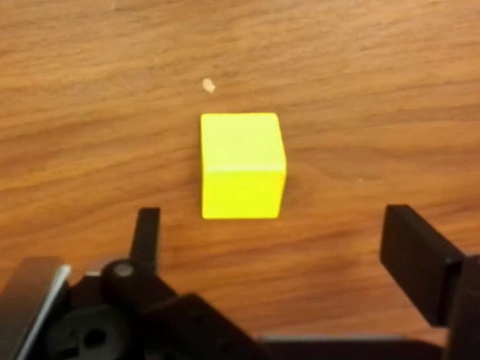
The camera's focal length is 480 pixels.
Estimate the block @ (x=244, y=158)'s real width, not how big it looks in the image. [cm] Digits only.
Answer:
2.9
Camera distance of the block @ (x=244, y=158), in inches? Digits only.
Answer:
6.8
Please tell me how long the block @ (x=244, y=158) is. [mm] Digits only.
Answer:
41
